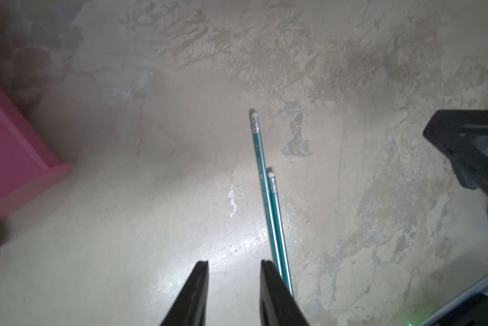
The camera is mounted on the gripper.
1. Measure the sideways offset of the teal pencil seen at (x=272, y=232) from the jaws.
right by 34 mm
2. how far till the fingertips are even with the teal pencil seen at (x=272, y=232)
approximately 79 mm
